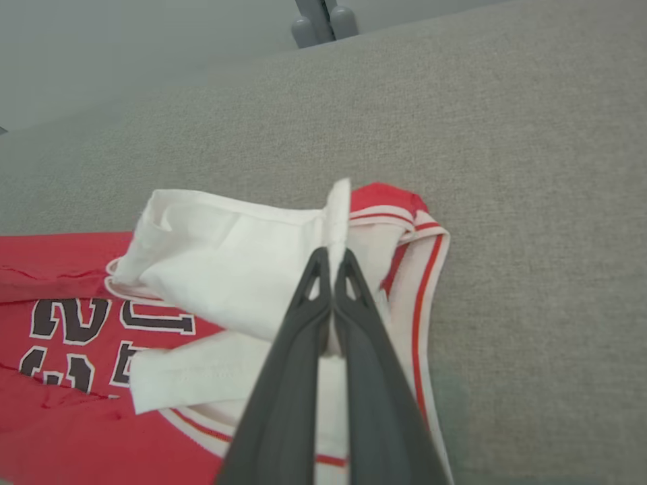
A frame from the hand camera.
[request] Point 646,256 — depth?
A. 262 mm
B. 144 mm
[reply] B. 144 mm
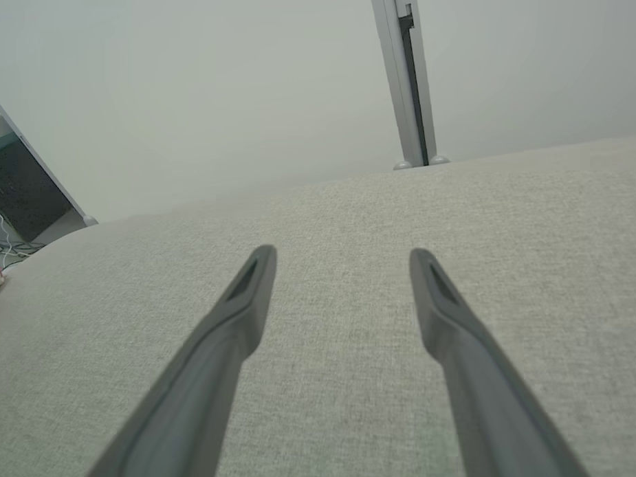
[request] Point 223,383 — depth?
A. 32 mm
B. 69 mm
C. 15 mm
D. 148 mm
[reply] B. 69 mm
